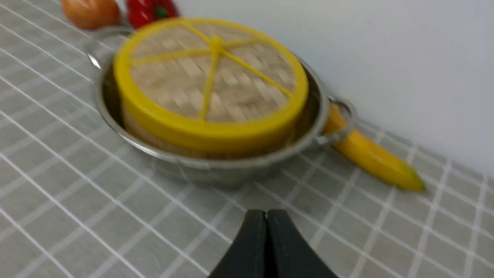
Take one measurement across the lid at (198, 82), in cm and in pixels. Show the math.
Actual size ~ 21.8 cm
Edge pixels: (115, 67), (304, 103)
Size in pixels = sqrt((304 - 115)**2 + (103 - 67)**2) = 192 px
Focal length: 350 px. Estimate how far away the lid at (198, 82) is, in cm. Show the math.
Distance = focal length * actual size / size in pixels = 350 * 21.8 / 192 = 39.7 cm
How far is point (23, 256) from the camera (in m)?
0.332
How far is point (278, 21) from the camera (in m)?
0.532
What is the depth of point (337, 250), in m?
0.382
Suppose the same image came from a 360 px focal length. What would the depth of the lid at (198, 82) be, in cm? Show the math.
Distance = focal length * actual size / size in pixels = 360 * 21.8 / 192 = 40.9 cm
